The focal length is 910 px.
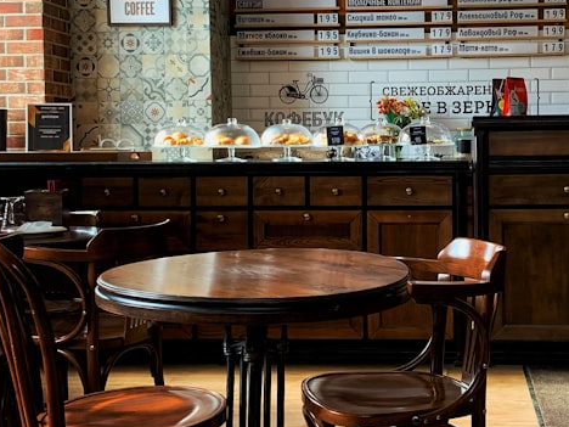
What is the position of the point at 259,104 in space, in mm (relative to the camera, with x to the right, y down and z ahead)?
(-192, -879, 7346)

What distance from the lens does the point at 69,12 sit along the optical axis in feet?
22.9

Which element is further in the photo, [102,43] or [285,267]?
[102,43]

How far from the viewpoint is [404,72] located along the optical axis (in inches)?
279

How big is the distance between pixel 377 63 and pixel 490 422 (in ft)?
13.4

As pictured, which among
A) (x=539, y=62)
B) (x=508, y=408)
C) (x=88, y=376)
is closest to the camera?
(x=88, y=376)

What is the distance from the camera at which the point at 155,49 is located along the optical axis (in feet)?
22.6

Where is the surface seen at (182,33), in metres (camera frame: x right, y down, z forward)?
(-0.74, -1.33, 6.83)

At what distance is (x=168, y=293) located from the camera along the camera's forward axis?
2.06 m

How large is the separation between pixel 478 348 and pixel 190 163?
2.66 m

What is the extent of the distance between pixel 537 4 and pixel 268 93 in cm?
224

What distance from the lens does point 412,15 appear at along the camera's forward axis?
698 centimetres

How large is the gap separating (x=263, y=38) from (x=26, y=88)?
5.91 ft

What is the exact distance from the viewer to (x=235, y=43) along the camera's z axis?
7255mm

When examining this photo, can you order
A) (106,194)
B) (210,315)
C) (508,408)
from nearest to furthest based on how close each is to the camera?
1. (210,315)
2. (508,408)
3. (106,194)

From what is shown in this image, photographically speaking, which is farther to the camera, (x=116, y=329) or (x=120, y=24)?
(x=120, y=24)

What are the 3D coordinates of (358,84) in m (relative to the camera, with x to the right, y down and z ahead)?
(0.59, -1.02, 7.16)

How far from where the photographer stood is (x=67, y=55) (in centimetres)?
697

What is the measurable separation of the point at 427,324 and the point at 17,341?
8.82 ft

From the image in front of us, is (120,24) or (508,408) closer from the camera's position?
(508,408)

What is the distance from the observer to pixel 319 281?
7.19ft

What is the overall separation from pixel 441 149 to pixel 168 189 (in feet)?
6.41

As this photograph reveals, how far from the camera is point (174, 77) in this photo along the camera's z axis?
686 cm
